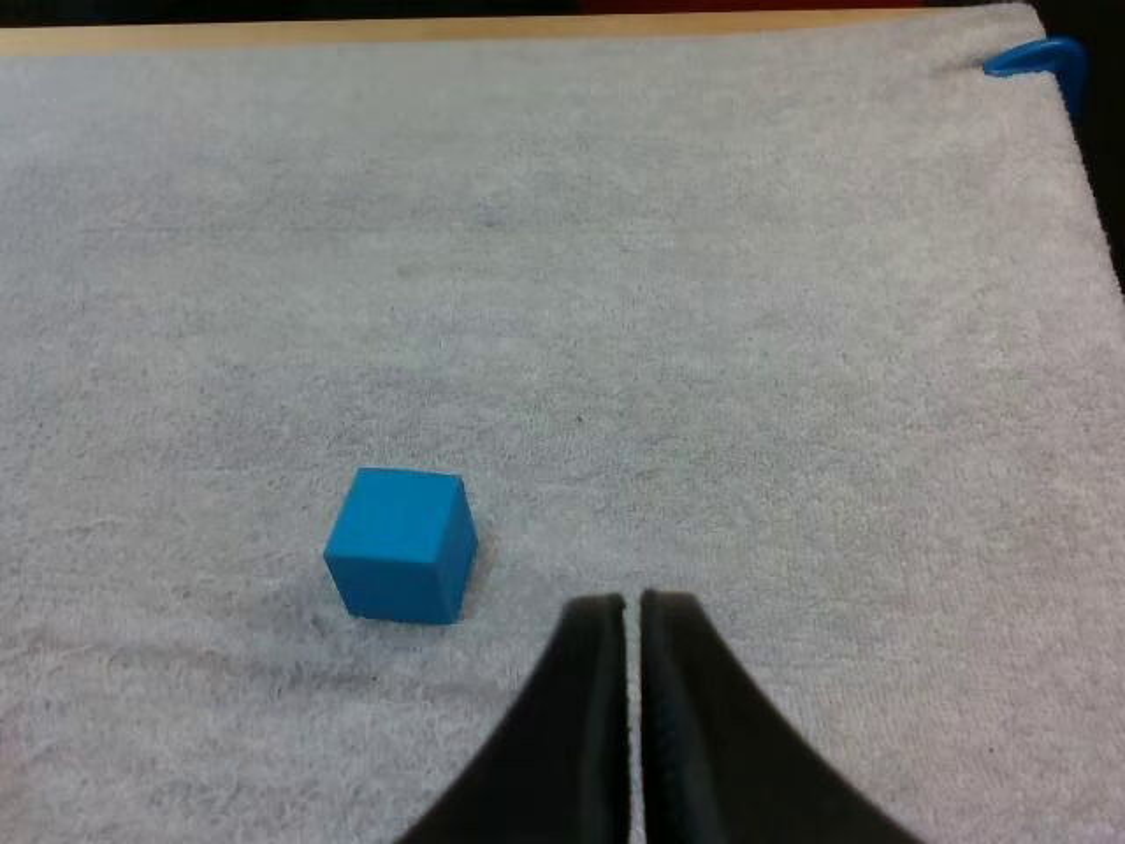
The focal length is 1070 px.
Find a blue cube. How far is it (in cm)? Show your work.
Pixel: (401, 544)
Endpoints: (394, 622), (408, 469)
Apparent size = √((408 − 394)² + (622 − 469)²) = 154 px
Physical size ≈ 5.4 cm
Depth = focal length × physical size ÷ apparent size = 1070 × 5.4 ÷ 154 = 37.5 cm
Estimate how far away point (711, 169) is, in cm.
55.1
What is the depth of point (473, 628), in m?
0.373
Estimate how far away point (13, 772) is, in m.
0.351
